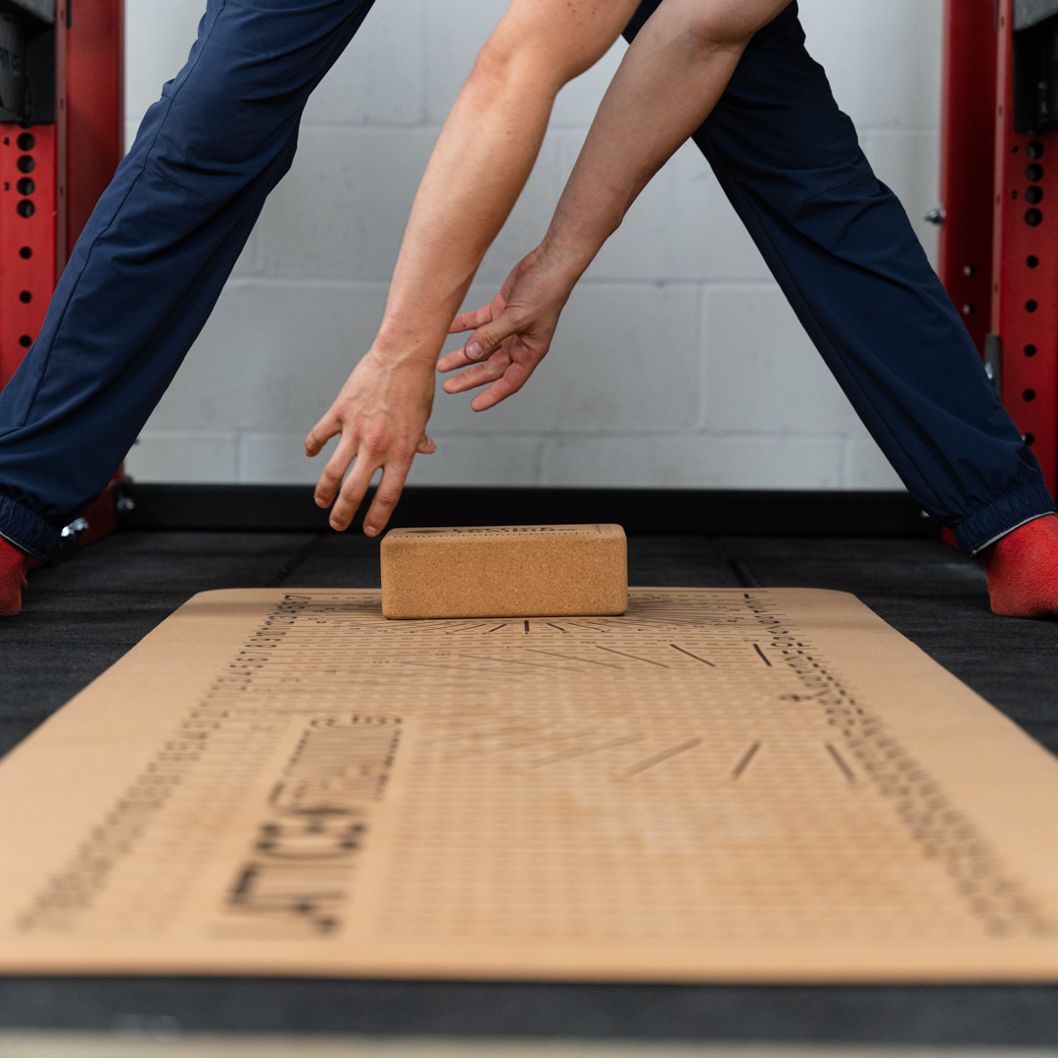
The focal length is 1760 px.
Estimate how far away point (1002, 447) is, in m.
1.675
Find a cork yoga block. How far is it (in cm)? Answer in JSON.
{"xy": [504, 571], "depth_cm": 161.2}
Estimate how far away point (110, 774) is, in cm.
119.0
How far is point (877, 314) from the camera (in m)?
1.719
